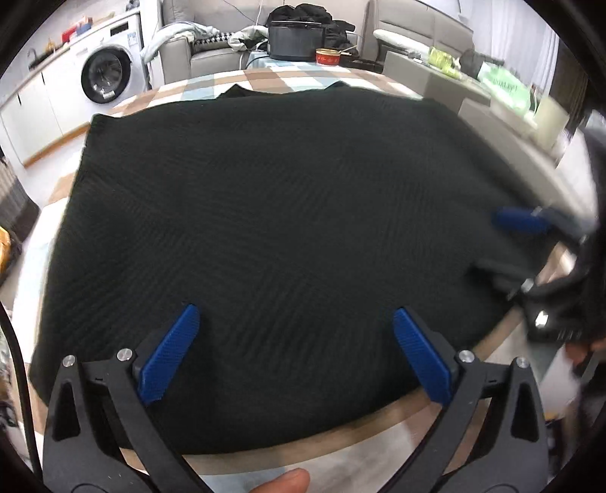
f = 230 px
**How much farther away does the checked worktop at pixel (265, 78) sit than the black knit garment at pixel (288, 212)? Answer in mm.**
206 mm

**Say the depth of point (238, 47). Answer in mm.**
1148 mm

**Let me know the depth of point (438, 170). Answer in mm.**
181 mm

**Calculate the distance from the checked worktop at pixel (265, 78) to the black knit garment at pixel (288, 212). Answer in mm.**
347 mm

**Estimate the camera's range to point (176, 289). Answer in mm.**
110 mm

**Give me the depth of point (163, 307). Answer in mm.**
103 mm

**Does the gap between the lens and point (151, 327) exceed 140 mm?**
no

